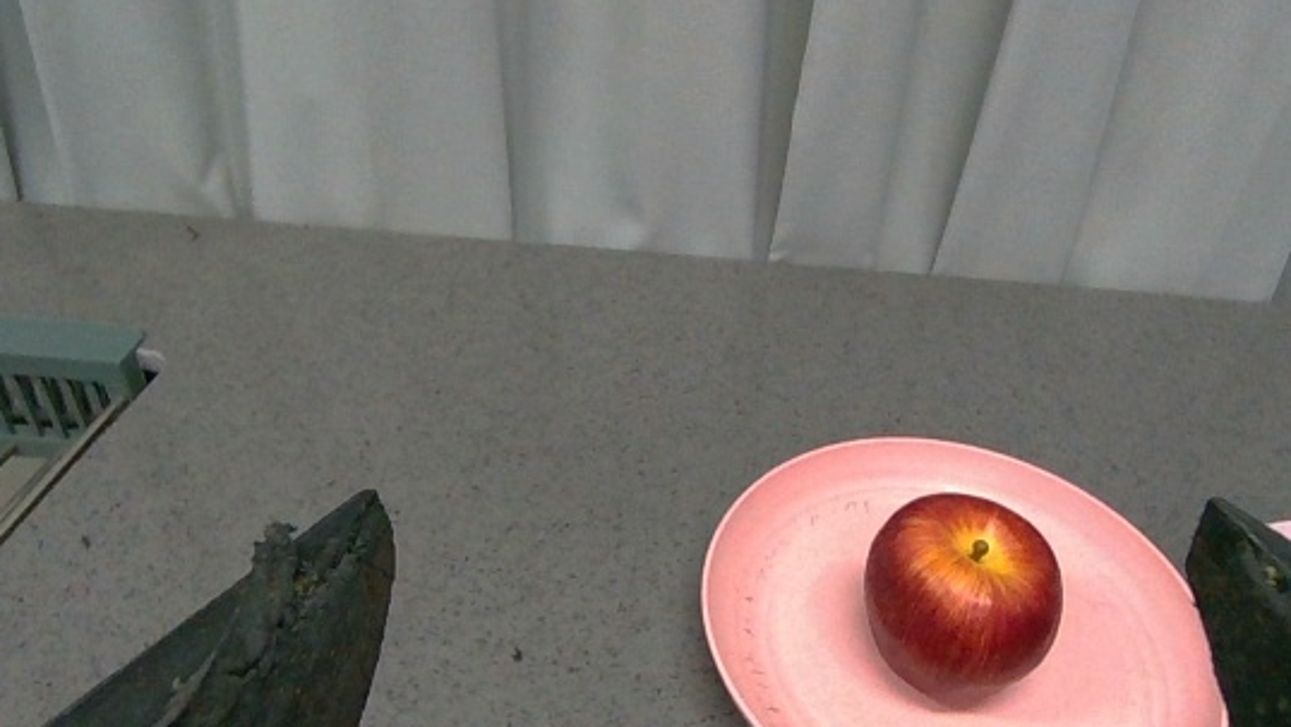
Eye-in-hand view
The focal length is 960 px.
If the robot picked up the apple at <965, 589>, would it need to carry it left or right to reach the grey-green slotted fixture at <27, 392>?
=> left
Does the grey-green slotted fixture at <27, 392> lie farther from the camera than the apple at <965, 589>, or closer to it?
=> farther
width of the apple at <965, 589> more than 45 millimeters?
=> yes
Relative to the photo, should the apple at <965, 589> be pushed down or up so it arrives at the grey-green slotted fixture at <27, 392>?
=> up
